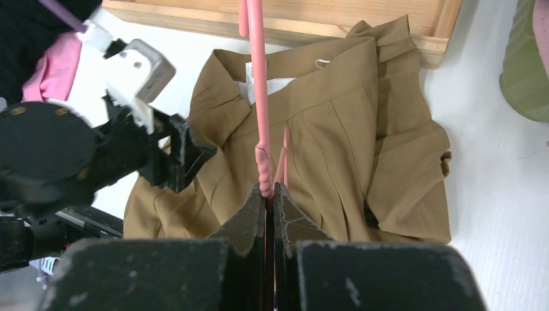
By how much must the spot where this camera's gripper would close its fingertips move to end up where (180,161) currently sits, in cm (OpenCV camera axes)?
(-9.7, -1.1, 15.0)

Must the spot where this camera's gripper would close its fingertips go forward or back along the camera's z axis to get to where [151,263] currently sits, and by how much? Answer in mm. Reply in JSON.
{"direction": "back", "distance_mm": 117}

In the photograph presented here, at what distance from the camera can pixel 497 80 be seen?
12.91 inches

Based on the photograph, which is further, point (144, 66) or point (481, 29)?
point (481, 29)

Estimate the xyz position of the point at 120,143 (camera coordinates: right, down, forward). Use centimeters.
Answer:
(-14.4, -1.2, 26.2)

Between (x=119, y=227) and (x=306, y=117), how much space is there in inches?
16.08

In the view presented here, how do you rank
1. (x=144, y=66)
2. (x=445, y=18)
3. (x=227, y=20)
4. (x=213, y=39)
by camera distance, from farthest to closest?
1. (x=213, y=39)
2. (x=227, y=20)
3. (x=445, y=18)
4. (x=144, y=66)

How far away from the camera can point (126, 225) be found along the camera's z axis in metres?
0.449

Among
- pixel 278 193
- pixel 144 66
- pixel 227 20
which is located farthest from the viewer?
pixel 227 20

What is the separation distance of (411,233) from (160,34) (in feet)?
1.712

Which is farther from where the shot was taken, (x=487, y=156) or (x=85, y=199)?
(x=487, y=156)

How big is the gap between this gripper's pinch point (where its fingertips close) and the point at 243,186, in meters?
0.242

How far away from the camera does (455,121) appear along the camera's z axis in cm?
33.9

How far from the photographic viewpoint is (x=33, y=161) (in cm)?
16.9

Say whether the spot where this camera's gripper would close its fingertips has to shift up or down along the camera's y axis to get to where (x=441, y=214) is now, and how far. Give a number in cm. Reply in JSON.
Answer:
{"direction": "down", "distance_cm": 4.5}

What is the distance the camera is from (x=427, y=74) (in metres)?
0.354

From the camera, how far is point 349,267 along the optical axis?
3.2 cm

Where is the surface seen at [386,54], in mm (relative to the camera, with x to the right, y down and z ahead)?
(126, -113, 311)

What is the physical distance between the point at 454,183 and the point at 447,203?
0.044 meters

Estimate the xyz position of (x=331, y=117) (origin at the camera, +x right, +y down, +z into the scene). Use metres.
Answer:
(0.069, -0.046, 0.328)

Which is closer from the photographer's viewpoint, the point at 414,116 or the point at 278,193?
the point at 278,193

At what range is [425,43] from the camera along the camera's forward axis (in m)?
0.314

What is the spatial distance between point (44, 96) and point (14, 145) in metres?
0.564

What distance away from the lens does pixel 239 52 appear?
0.455 m

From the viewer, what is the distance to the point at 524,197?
12.15 inches

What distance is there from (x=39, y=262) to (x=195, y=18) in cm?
58.2

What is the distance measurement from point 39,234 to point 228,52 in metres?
0.471
